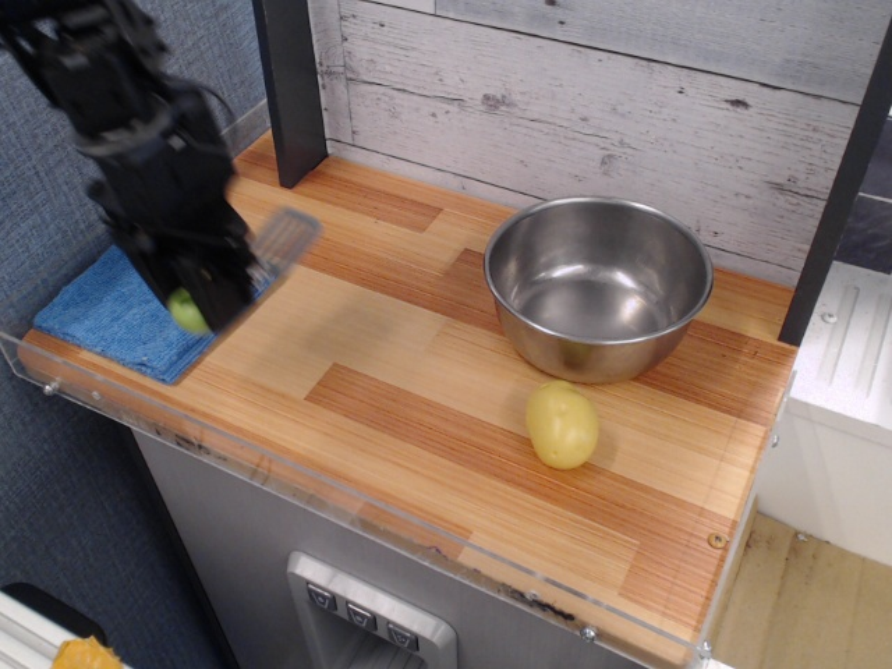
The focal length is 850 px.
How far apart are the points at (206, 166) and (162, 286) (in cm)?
7.1
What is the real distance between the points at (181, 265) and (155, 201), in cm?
3.2
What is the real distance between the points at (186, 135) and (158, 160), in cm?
1.7
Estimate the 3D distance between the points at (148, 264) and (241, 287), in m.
0.044
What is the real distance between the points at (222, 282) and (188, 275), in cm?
1.5
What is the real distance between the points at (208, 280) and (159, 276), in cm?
4.5
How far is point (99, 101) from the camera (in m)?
0.328
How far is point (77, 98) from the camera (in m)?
0.325
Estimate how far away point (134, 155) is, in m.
0.341
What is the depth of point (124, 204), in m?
0.371
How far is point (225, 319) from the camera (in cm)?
40.0
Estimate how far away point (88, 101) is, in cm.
32.7
